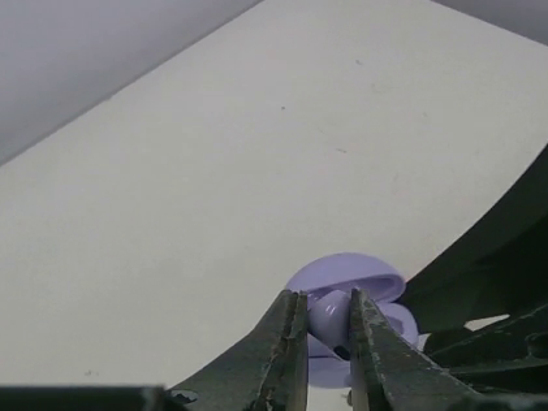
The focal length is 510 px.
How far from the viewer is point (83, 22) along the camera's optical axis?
0.619 m

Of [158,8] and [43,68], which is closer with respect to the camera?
[43,68]

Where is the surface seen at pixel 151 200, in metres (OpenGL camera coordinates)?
(-0.123, 0.004, -0.540)

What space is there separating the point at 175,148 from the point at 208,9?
0.251 metres

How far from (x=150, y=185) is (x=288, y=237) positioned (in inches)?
6.56

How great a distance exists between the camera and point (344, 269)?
0.588 ft

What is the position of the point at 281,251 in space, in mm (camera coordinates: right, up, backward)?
(8, -43, -475)

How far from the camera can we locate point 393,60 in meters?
0.629

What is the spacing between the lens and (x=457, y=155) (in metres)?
0.517

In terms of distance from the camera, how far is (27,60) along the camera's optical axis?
0.598 meters

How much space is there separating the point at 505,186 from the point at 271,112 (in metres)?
0.271

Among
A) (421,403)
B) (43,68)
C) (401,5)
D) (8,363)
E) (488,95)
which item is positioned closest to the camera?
(421,403)

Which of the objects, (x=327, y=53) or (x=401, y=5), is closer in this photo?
(x=327, y=53)

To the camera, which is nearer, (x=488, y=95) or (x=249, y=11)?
(x=488, y=95)

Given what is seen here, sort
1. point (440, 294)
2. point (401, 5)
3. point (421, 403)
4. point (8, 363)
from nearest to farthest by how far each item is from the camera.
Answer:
point (421, 403)
point (440, 294)
point (8, 363)
point (401, 5)

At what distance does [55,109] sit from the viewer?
2.118 ft

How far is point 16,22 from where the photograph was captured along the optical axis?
572 millimetres

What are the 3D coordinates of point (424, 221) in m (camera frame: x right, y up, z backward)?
(0.143, -0.015, -0.471)

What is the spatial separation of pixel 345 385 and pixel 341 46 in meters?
0.550

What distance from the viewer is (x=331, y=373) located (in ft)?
0.587

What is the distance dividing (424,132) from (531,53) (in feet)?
0.628

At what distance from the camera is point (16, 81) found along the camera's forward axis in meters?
0.600

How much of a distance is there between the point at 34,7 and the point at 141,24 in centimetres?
12.8
